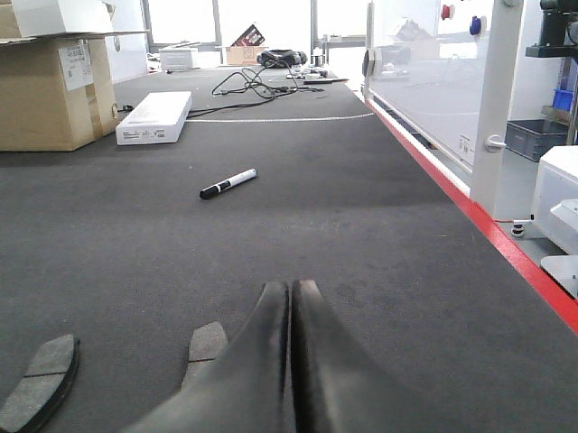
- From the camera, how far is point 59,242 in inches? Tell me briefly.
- 23.3 inches from the camera.
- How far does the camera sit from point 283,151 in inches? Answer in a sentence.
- Its depth is about 39.5 inches.
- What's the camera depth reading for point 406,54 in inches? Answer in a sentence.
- It's 46.6 inches away.
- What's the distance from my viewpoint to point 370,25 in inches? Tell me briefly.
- Roughly 68.3 inches.
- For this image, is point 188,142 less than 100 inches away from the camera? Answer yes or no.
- Yes
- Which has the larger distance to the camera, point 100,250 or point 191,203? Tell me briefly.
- Looks like point 191,203.
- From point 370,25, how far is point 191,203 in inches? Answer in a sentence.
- That's roughly 51.7 inches.
